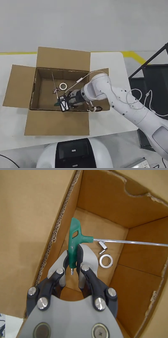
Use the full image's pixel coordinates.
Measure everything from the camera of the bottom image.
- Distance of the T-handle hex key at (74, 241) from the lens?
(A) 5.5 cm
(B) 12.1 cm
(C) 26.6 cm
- (B) 12.1 cm
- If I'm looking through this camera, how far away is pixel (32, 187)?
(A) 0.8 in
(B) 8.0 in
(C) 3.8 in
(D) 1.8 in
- (C) 3.8 in
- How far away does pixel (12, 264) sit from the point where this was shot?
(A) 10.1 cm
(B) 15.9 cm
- (A) 10.1 cm
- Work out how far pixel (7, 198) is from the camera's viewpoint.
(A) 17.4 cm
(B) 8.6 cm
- (B) 8.6 cm
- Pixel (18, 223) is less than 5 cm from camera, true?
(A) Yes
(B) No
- (B) No
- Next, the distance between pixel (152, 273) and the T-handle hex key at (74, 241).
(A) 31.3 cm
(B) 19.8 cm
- (B) 19.8 cm
